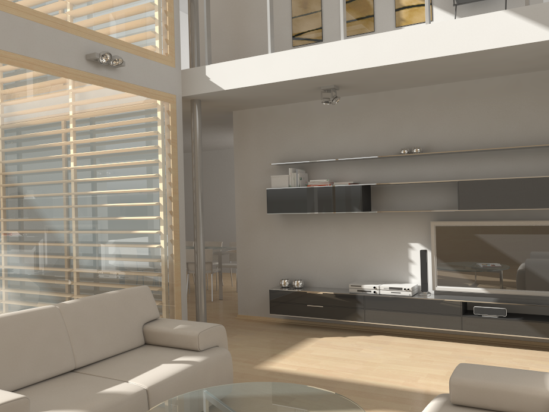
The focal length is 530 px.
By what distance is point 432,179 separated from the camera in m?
5.65

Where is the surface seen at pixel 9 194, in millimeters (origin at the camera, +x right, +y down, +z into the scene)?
(-2035, -87, 4070)

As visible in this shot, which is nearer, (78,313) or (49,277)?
(78,313)

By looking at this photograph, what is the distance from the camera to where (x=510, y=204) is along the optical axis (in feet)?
16.4

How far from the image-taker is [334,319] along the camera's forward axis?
5905mm

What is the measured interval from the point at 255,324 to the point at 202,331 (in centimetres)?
271

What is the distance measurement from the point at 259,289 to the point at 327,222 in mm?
1284

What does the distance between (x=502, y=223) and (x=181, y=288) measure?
11.2 ft

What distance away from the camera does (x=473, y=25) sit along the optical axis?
4385 millimetres

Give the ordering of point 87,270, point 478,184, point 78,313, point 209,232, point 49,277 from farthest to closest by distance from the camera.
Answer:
point 209,232 → point 478,184 → point 87,270 → point 49,277 → point 78,313

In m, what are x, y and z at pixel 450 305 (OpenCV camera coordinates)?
(1.77, 1.00, 5.29)

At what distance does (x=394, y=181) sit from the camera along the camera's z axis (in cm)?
585

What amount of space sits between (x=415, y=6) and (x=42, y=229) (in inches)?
173

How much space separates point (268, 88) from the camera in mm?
5589

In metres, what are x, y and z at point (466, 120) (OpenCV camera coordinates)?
(2.00, -0.89, 5.47)

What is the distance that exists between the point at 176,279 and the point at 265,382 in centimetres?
271

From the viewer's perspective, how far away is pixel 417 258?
18.8 feet

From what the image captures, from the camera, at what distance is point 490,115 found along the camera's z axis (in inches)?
211

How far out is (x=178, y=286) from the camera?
19.0ft

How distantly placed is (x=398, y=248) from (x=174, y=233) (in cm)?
247

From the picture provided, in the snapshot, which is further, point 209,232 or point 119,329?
point 209,232

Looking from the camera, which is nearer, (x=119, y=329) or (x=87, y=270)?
(x=119, y=329)

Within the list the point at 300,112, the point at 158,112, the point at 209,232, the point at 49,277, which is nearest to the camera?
the point at 49,277
